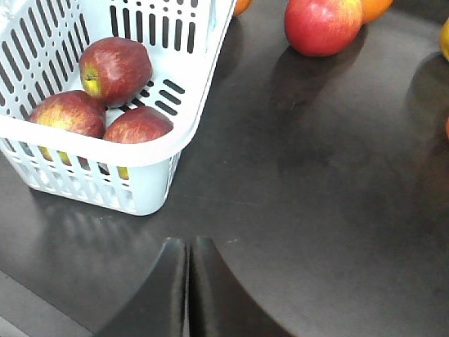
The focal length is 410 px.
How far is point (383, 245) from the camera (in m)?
0.407
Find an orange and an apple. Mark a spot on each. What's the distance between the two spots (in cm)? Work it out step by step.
Orange: at (373, 3), depth ≈ 50.4 cm
Apple: at (322, 18), depth ≈ 46.1 cm
Offset across the image ≈ 8.3 cm
Depth offset = 50.4 - 46.1 = 4.3 cm
Total distance = √(offset across the image² + depth offset²) = √(8.3² + 4.3²) = 9.3 cm
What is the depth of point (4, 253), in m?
0.373
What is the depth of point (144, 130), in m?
0.371
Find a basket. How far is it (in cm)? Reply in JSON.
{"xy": [15, 56], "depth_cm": 36.7}
